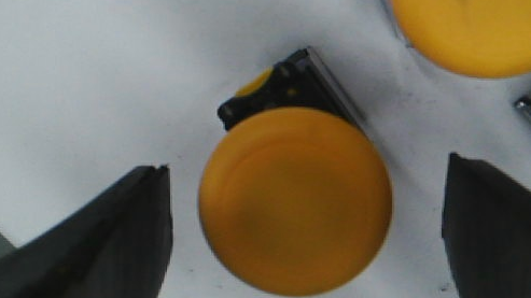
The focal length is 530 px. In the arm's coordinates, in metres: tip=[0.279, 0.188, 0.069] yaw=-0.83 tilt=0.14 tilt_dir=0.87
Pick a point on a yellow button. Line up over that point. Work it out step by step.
Yellow button: at (296, 186)
Spot straight below the gripper: (303, 228)
Gap right in the picture: about -0.002 m
Gap up in the picture: about 0.014 m
Picture right, in the arm's axes = (cos(yaw), sin(yaw)) = (cos(-0.83), sin(-0.83)) = (0.675, -0.738)
Picture up, in the arm's axes = (-sin(yaw), cos(yaw)) = (0.738, 0.675)
Move = gap right * picture right + gap up * picture up = -0.002 * (0.675, -0.738) + 0.014 * (0.738, 0.675) = (0.009, 0.011) m
New position = tip + move = (0.279, 0.188) + (0.009, 0.011) = (0.288, 0.199) m
Distance to move = sqrt(0.009^2 + 0.011^2) = 0.014 m
Lined up already (within 0.02 m)? 0.014 < 0.02, so yes
